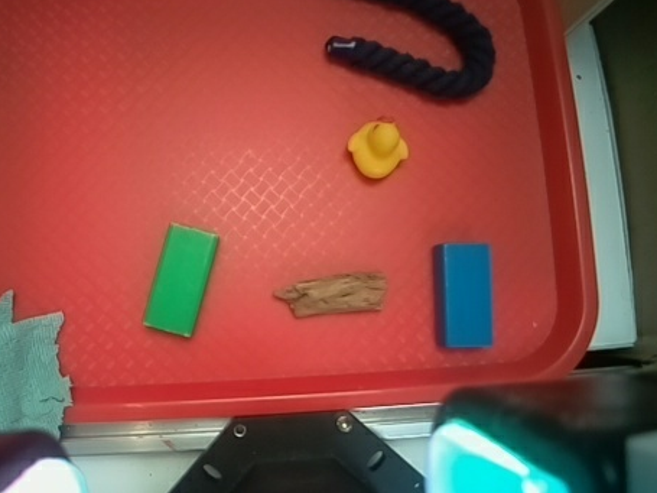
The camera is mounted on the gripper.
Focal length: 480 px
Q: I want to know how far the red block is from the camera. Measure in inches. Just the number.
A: not in this picture
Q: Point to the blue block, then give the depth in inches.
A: <464, 294>, 11.1 inches
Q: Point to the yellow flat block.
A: yellow flat block not visible
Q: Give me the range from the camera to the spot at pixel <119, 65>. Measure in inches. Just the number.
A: 10.9
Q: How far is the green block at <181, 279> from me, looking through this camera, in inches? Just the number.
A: 10.0
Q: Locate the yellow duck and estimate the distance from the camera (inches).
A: <379, 148>, 10.8 inches
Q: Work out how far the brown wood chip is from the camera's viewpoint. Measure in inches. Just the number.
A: 10.5
